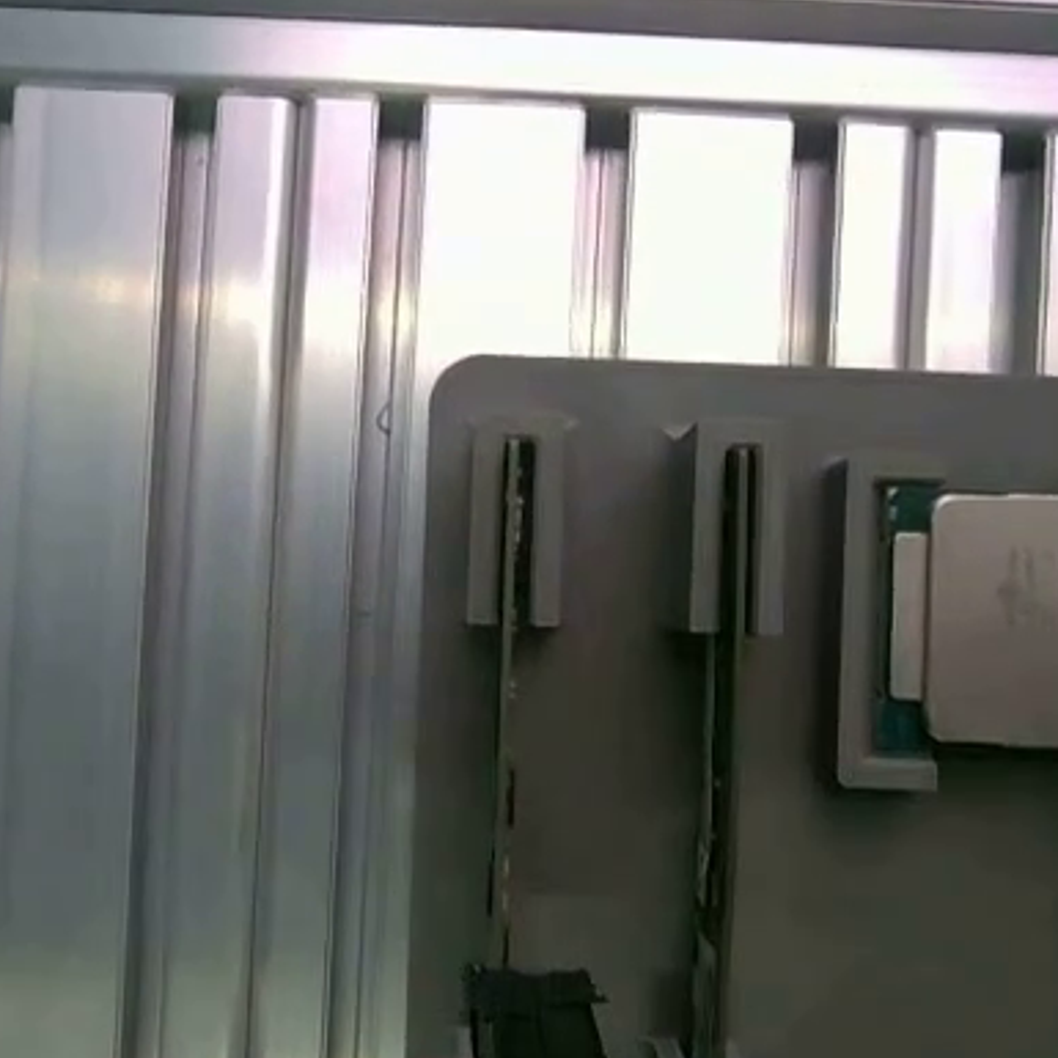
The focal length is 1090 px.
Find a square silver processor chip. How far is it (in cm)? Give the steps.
Pixel: (1040, 586)
Opposite edges: (1034, 745), (1039, 495)
Span in the image = sqrt((1039 - 1034)^2 + (745 - 495)^2) = 250 px
Actual span ≈ 4.3 cm
Distance = focal length * actual span / span in the image = 1090 * 4.3 / 250 = 18.7 cm
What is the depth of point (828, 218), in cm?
20.9
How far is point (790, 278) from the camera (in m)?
0.21
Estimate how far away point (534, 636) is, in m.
0.20
